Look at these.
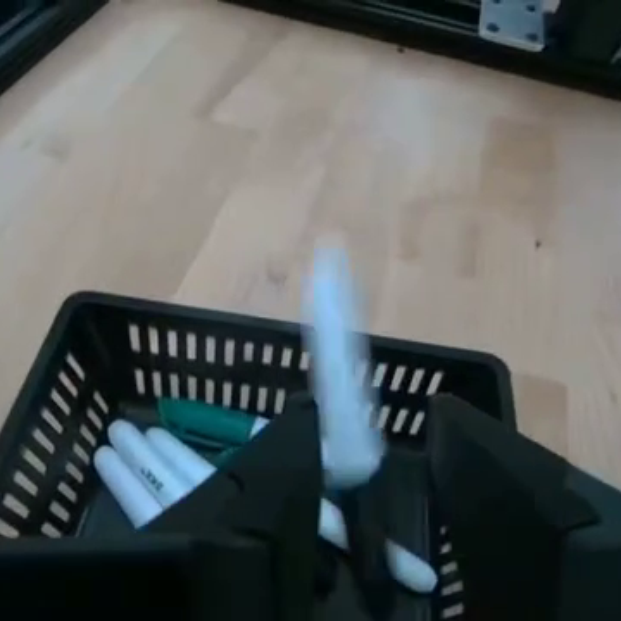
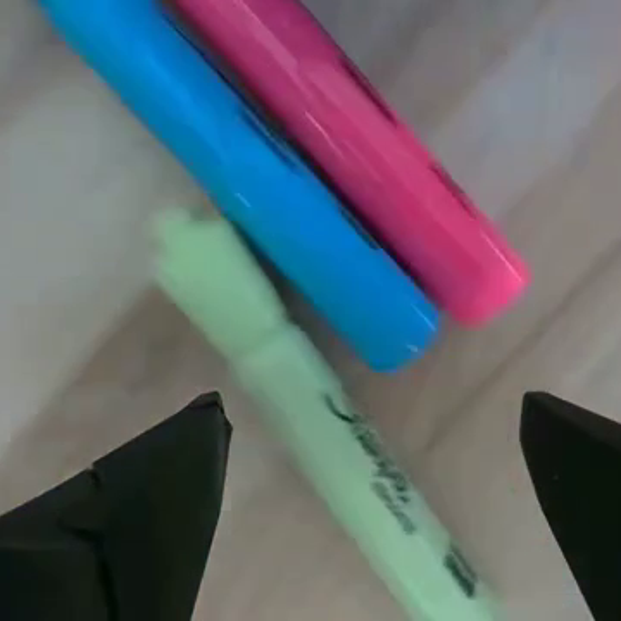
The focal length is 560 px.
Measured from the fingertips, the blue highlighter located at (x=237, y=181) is 5.1 centimetres away.
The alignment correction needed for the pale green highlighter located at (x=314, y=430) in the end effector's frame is 1.1 centimetres left and 0.5 centimetres down.
